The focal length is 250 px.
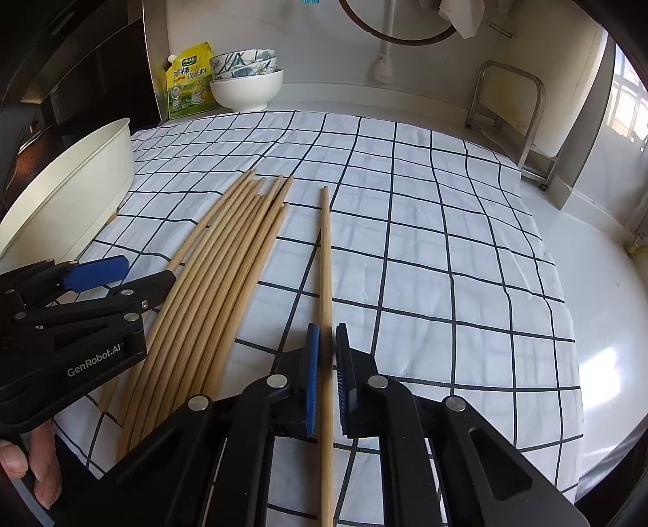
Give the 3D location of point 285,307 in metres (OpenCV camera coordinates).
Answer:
(-0.022, 0.017, 0.138)

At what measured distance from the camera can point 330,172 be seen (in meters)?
0.224

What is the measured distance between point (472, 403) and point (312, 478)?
8.9cm

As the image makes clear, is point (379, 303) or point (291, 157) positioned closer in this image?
point (379, 303)

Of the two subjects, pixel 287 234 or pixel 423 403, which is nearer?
pixel 423 403

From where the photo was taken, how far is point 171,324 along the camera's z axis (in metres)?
0.123

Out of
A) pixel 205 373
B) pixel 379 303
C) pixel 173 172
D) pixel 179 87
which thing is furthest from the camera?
pixel 179 87

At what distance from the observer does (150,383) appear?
101 millimetres

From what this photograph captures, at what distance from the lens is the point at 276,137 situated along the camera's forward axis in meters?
0.277

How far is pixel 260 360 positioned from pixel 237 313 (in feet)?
0.097

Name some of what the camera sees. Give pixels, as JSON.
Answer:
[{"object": "tub", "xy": [81, 183]}]

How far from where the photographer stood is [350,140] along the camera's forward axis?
27.1 centimetres

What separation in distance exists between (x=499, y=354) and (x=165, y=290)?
210 mm

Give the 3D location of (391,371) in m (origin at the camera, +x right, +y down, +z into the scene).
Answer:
(0.033, 0.048, 0.117)

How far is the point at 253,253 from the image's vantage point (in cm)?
15.6

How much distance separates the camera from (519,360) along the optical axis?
0.378 ft

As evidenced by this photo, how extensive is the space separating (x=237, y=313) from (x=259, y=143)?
23.2cm

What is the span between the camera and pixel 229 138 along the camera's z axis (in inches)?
11.02
